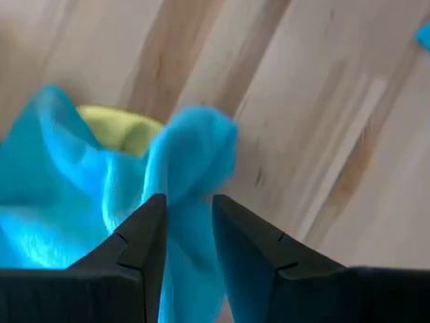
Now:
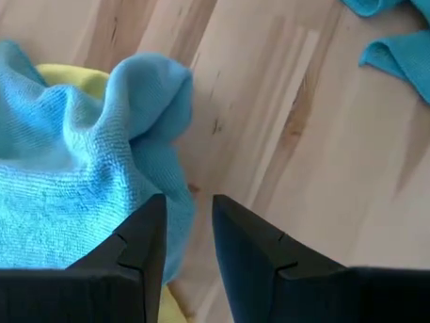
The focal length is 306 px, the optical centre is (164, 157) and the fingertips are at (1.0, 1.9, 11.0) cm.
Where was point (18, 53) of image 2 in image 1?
[64, 104]
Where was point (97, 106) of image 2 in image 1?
[138, 175]
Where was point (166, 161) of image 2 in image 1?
[202, 225]
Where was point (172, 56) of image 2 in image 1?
[218, 103]
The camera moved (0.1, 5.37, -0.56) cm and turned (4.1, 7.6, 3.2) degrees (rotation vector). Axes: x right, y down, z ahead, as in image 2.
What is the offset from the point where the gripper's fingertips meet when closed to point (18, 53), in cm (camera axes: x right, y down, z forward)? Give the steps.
Same point in image 1: (64, 104)
Lens distortion: small
Corrected for the turn = (64, 104) rotated by (-4.1, -7.6, -3.2) degrees = (16, 131)
Shift in y = 131 − 53 = 78 px
Pixels from centre = 131 − 157 = -26 px
Depth = (focal length × move down − pixels from centre × move ahead) ÷ shift = (306 × 5.37 − (-26) × (-0.56)) ÷ 78 = (1643.22 − 14.56) ÷ 78 = 1628.66 ÷ 78 = 20.9 cm
Right of the camera ≈ -10.1 cm
Down from the camera ≈ -7.2 cm
Offset = (right, down, depth) − fingertips = (-10.1, -7.2, 20.9) − (1.0, 1.9, 11.0) = (-11.1, -9.1, 9.9) cm
Between the fingers? no
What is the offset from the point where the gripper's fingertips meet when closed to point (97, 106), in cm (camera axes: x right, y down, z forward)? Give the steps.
Same point in image 1: (138, 175)
Lens distortion: small
Corrected for the turn = (138, 175) rotated by (-4.1, -7.6, -3.2) degrees = (98, 200)
Shift in y = 200 − 106 = 94 px
Pixels from centre = 200 − 157 = 43 px
Depth = (focal length × move down − pixels from centre × move ahead) ÷ shift = (306 × 5.37 − 43 × (-0.56)) ÷ 94 = (1643.22 − (-24.08)) ÷ 94 = 1667.3 ÷ 94 = 17.7 cm
Right of the camera = (x − centre x) × depth ÷ focal length = (97 − 164) × 17.7 ÷ 306 = -3.9 cm
Down from the camera = (y − centre y) × depth ÷ focal length = (106 − 157) × 17.7 ÷ 306 = -2.9 cm
Offset = (right, down, depth) − fingertips = (-3.9, -2.9, 17.7) − (1.0, 1.9, 11.0) = (-4.9, -4.8, 6.7) cm
Between the fingers? no
